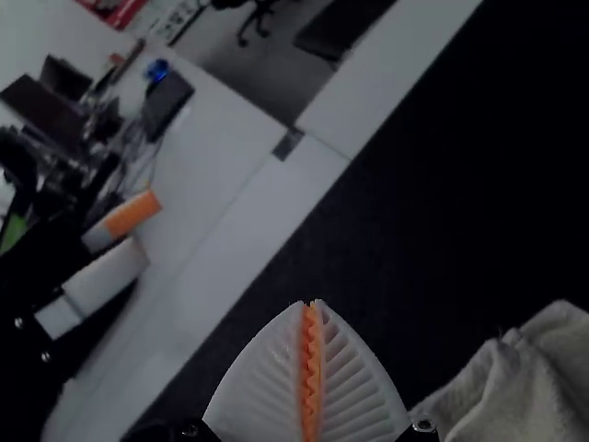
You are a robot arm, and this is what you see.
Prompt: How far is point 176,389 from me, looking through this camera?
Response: 53.1 cm

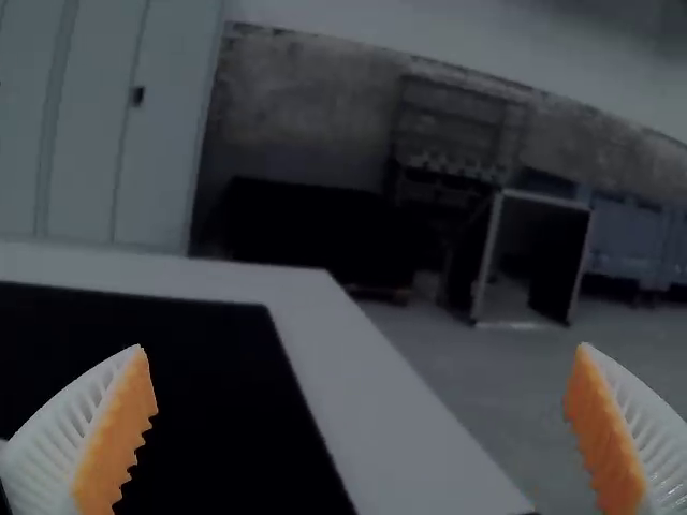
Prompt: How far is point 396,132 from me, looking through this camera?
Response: 419.8 cm

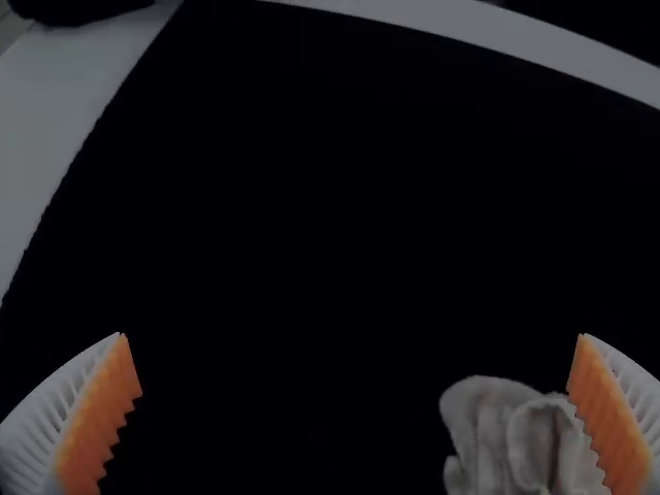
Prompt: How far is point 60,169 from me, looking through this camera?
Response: 40.2 cm

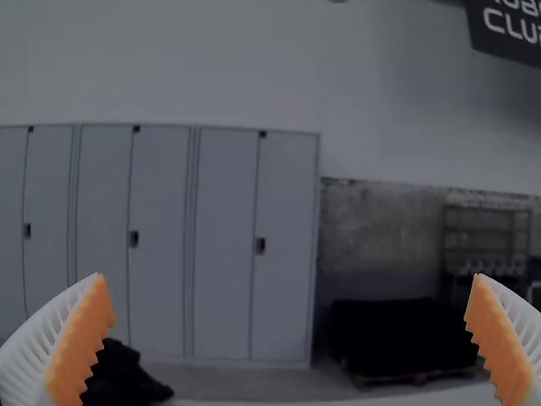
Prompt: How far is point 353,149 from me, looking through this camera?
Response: 419.9 cm

